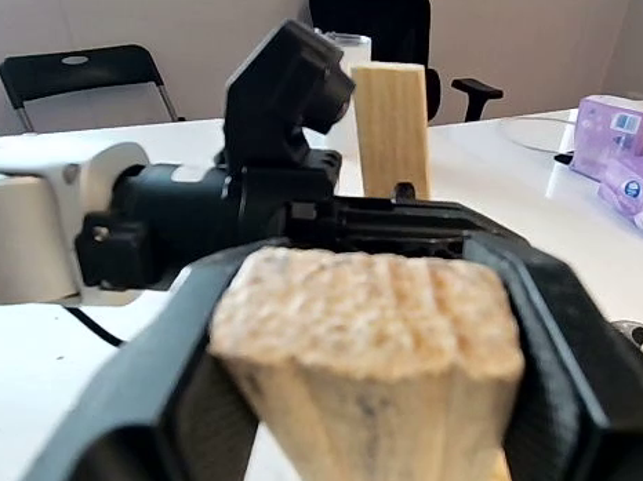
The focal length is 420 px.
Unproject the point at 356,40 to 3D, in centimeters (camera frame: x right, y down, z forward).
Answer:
(5.1, -28.6, 59.2)

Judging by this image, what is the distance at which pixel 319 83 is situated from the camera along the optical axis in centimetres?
13.0

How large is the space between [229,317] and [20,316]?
40.1 cm

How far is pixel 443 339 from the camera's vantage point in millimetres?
64

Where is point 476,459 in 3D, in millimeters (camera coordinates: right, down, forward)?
(28, 39, 72)

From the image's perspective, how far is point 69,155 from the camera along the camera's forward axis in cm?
15.1

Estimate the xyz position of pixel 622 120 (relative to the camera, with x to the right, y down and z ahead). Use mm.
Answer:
(416, -166, 538)

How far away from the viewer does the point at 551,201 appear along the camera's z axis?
0.546 metres

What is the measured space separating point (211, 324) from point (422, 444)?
40mm

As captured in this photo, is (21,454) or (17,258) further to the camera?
(21,454)

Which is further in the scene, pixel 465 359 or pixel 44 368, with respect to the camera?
pixel 44 368

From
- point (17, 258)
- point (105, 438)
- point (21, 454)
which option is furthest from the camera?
point (21, 454)

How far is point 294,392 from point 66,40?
5.328ft

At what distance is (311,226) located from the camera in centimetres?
14.6

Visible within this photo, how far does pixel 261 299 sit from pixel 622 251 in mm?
515

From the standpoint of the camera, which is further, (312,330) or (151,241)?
(151,241)

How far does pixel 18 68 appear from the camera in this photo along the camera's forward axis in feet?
4.029

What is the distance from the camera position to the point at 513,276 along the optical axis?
70 mm

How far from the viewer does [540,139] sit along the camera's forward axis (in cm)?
74.9

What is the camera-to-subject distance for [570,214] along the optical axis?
1.704 feet

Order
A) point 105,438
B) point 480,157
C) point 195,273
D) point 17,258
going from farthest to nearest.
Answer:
1. point 480,157
2. point 17,258
3. point 195,273
4. point 105,438

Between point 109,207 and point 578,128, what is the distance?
66.2 centimetres
